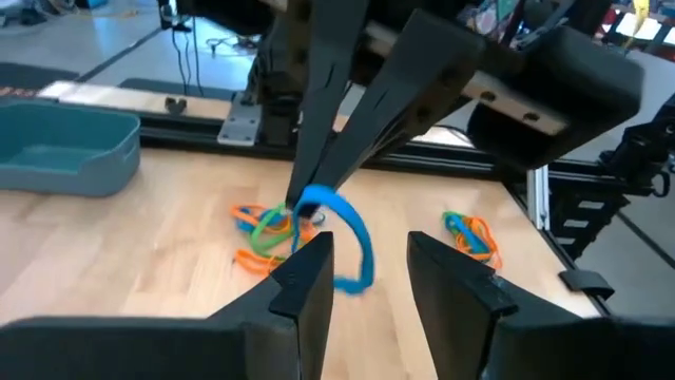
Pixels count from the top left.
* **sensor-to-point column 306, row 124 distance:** 0.11 m.
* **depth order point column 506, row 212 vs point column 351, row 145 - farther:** Point column 506, row 212.
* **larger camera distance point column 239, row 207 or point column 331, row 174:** Point column 239, row 207.
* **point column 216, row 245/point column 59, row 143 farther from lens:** Point column 59, row 143.
